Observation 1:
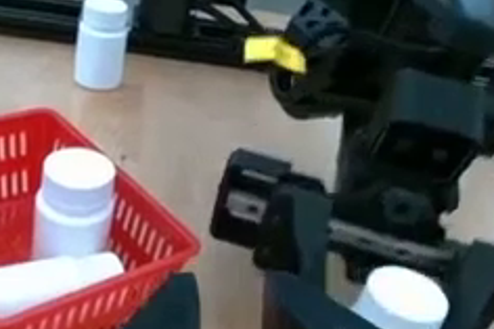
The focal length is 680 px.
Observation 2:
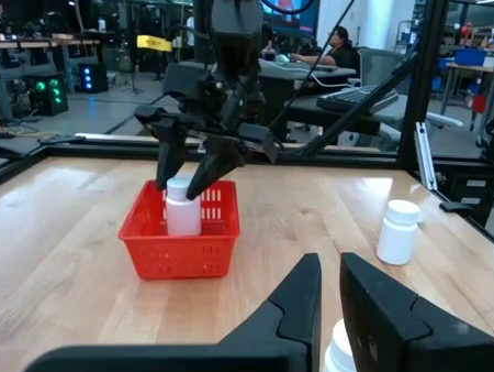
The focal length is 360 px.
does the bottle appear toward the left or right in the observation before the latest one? left
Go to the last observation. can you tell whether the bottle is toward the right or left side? right
